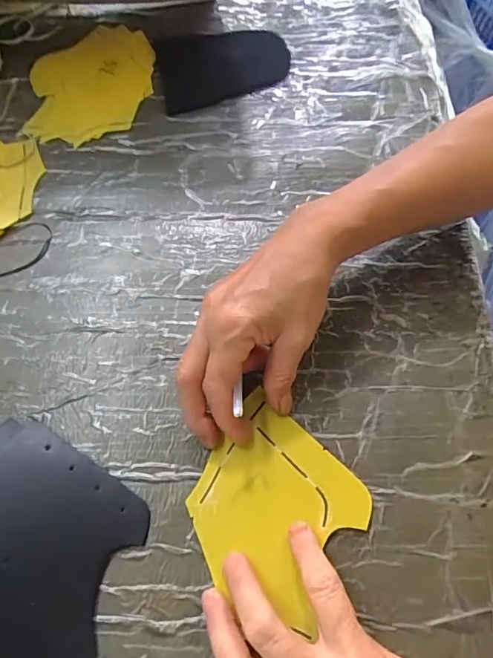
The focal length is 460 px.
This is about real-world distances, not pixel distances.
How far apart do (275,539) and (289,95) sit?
37.0cm

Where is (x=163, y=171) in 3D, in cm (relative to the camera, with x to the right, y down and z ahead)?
(-7.0, -13.4, 39.2)

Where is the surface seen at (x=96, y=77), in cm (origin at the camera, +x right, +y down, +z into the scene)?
(-14.1, -23.6, 43.3)

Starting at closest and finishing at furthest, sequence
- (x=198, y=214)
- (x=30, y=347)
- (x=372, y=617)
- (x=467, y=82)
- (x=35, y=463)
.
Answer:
(x=372, y=617), (x=35, y=463), (x=30, y=347), (x=198, y=214), (x=467, y=82)

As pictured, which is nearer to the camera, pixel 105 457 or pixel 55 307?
pixel 105 457

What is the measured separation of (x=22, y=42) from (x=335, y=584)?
1.768 feet

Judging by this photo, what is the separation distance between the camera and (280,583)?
0.266 metres

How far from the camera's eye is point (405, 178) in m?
0.287

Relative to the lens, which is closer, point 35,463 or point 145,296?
point 35,463

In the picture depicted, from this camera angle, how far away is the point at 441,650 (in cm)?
25.3

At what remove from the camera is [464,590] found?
263mm

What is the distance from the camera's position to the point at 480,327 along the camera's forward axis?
32.6 cm

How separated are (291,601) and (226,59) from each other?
1.493 ft

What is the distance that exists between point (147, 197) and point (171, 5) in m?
0.248

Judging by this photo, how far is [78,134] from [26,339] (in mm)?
196

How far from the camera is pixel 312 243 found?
0.898ft

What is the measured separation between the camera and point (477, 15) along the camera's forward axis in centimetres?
93.4

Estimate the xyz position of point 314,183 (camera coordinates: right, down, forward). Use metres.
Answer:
(0.057, -0.122, 0.385)

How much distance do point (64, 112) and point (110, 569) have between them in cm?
38.3

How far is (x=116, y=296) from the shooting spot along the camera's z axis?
1.143 feet

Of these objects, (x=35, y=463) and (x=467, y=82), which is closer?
(x=35, y=463)

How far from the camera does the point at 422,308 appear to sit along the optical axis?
334 millimetres

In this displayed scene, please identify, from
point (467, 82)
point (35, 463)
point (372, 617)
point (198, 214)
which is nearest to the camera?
point (372, 617)
